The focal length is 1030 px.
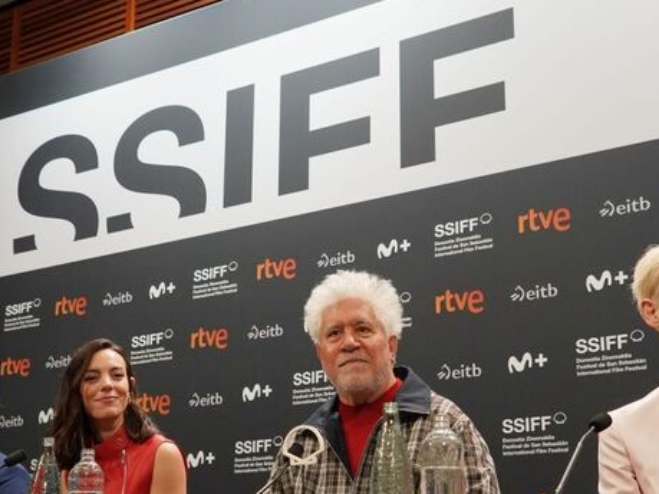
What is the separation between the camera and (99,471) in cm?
226

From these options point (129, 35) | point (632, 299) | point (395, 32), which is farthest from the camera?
point (129, 35)

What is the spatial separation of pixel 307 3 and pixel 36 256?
161 cm

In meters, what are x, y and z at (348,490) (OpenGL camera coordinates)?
(0.04, -0.58, -2.45)

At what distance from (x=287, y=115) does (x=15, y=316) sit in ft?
5.11

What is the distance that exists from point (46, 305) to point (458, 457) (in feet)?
9.44

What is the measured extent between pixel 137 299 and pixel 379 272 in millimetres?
1138

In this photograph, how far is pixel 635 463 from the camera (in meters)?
2.10

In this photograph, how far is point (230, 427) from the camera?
3791 millimetres

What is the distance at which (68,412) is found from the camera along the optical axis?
2.90 metres

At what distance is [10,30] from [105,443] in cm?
317

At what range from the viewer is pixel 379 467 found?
5.95ft

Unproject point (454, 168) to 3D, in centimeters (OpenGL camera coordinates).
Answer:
(42, 26, -345)

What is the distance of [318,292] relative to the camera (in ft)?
8.77

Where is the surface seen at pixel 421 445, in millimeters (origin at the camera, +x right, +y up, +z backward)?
(214, -462, -2384)

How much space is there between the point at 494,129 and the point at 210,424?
1506 millimetres

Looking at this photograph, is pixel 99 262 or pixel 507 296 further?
pixel 99 262

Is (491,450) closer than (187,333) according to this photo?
Yes

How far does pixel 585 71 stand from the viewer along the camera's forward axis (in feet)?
10.6

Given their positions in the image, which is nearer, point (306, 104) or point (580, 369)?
point (580, 369)

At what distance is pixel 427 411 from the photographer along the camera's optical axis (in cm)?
246

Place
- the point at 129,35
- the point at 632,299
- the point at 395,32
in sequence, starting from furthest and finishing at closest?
the point at 129,35, the point at 395,32, the point at 632,299

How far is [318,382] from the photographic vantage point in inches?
142
